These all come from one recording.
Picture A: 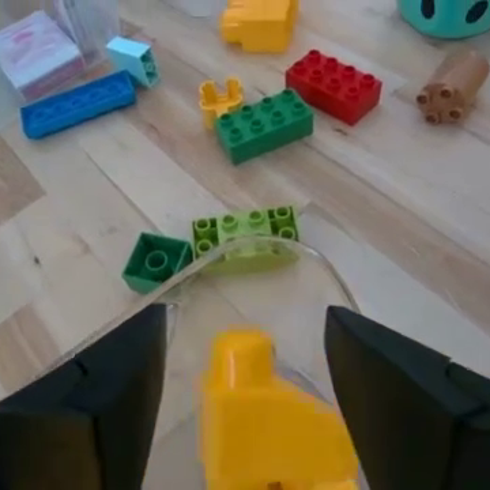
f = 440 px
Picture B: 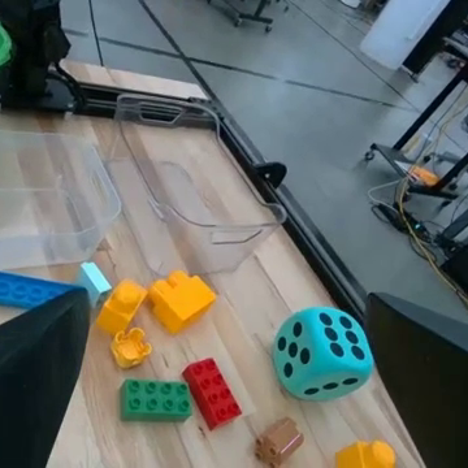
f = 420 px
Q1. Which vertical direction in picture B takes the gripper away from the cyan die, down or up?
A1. up

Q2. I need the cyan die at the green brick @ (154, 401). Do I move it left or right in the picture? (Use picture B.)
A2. left

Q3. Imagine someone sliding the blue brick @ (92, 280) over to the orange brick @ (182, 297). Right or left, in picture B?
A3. right

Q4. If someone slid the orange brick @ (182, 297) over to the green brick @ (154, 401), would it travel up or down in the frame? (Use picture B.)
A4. down

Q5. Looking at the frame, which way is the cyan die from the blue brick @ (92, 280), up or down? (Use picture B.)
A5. down

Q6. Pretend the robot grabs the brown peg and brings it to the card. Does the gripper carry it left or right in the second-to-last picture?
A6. left

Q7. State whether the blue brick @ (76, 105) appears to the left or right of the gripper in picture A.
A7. left

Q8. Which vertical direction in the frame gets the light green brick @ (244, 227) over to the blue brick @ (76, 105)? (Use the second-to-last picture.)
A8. up

